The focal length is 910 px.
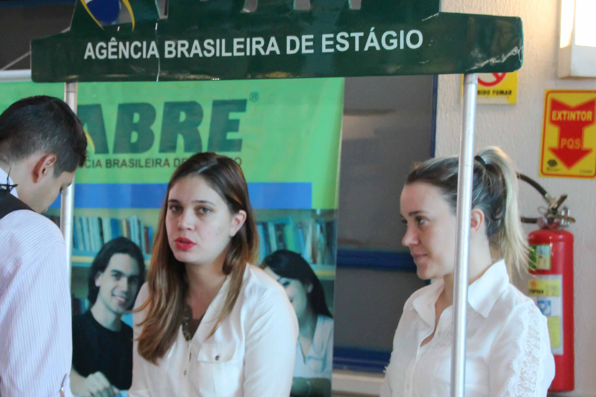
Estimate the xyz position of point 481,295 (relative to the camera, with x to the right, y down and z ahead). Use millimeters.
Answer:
(392, 210, 1996)

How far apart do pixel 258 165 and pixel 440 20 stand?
157cm

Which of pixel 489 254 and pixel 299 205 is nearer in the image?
pixel 489 254

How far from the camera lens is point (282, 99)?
127 inches

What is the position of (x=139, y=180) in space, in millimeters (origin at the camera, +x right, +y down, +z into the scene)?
(-598, -69, 3414)

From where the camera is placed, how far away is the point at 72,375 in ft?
11.6

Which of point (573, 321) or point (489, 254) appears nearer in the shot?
point (489, 254)

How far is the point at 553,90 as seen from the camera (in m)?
3.59

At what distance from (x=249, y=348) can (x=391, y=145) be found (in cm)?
193

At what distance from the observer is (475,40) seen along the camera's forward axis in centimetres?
173

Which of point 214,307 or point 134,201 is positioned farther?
point 134,201

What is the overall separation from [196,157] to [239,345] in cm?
51

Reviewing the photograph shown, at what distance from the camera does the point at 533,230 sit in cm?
357

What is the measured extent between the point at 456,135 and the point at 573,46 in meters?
0.57

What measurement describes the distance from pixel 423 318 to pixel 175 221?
69 cm

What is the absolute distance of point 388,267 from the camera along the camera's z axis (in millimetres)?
3977

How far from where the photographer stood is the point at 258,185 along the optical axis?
324 cm

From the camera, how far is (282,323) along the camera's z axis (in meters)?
2.31

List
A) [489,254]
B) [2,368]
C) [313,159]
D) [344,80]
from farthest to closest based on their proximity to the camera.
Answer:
[344,80], [313,159], [489,254], [2,368]

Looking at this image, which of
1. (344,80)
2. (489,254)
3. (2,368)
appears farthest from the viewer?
(344,80)

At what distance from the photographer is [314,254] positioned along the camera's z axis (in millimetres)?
3173

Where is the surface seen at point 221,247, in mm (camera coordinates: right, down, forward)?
(-203, 131, 2409)

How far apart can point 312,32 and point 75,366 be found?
7.13 feet
